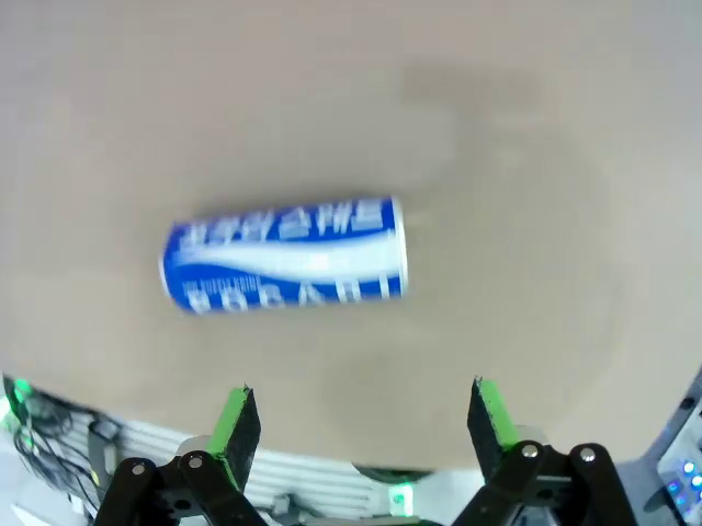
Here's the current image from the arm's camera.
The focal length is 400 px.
Is the blue can near (327, 252) more than 7 cm wide, edge to edge? Yes or no? Answer: No
